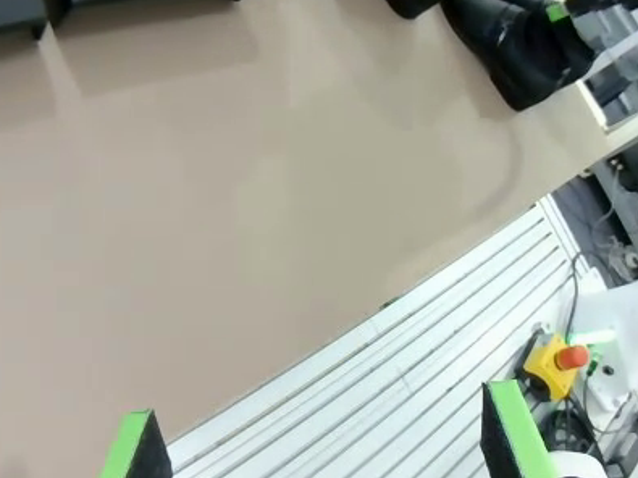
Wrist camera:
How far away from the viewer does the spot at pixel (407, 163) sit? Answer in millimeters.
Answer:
696 millimeters
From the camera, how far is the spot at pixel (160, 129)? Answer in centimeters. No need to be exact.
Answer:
54 centimeters
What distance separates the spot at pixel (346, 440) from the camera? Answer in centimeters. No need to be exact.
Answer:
69 centimeters
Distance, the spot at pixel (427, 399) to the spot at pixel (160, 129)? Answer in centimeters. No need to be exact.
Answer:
50 centimeters
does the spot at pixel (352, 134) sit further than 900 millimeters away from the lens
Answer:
nope
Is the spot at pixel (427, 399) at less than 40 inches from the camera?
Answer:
yep
